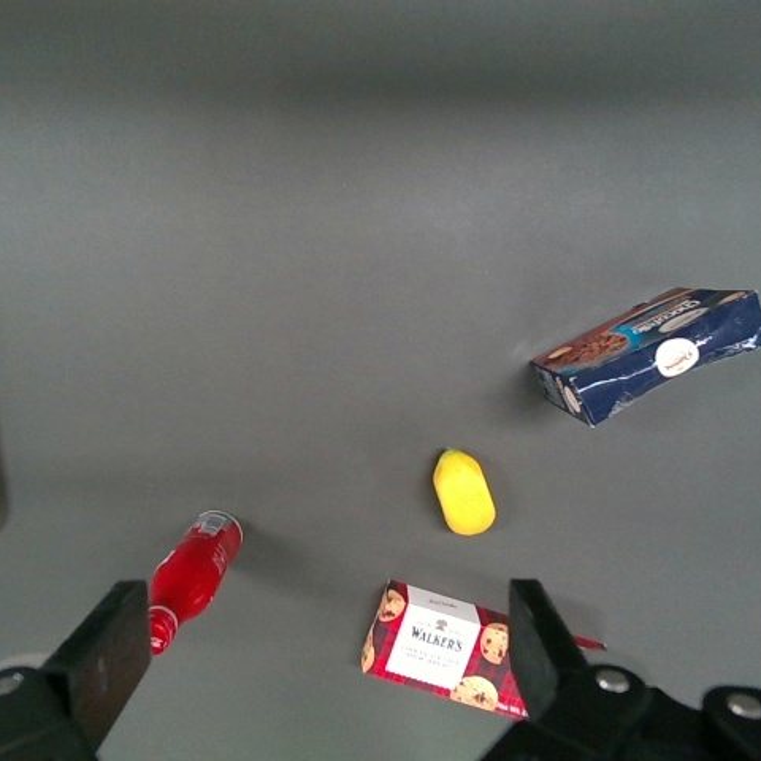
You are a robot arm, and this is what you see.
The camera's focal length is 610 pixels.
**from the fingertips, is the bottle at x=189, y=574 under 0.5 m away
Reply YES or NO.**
YES

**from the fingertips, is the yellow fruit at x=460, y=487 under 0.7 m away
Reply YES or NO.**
YES

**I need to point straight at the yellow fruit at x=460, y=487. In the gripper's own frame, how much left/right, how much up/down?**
right 0.099 m; down 0.096 m

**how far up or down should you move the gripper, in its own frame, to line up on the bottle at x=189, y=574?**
down 0.146 m

